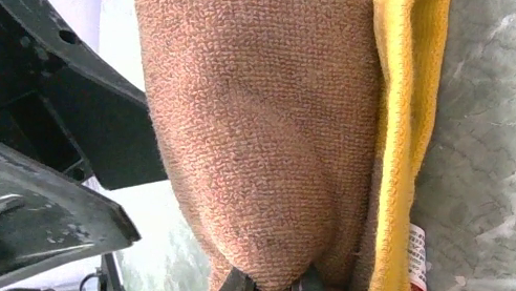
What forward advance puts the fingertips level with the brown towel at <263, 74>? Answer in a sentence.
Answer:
Measured along the approach axis, the fingertips are short of the brown towel at <263, 74> by 0.8 in.
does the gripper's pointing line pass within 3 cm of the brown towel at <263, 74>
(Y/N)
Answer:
N.
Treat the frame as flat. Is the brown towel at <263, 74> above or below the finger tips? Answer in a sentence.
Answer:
The brown towel at <263, 74> appears above the finger tips in the frame.
